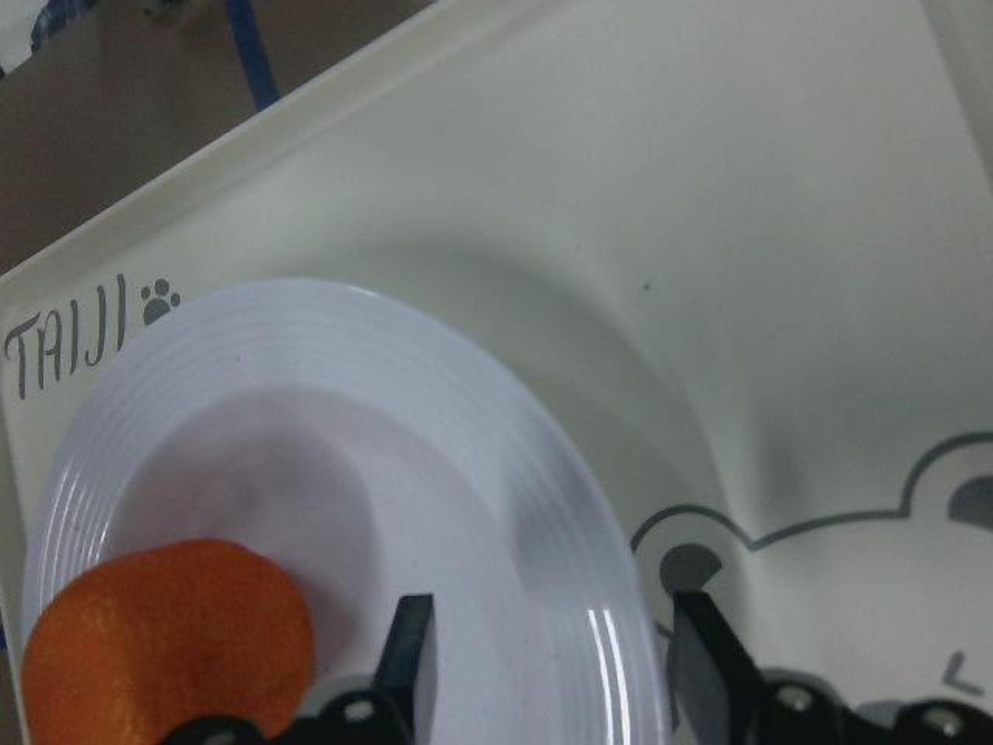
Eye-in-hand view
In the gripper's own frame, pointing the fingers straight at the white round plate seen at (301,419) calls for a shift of 0.073 metres left and 0.039 metres up.
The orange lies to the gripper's left.
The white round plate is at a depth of 0.220 metres.
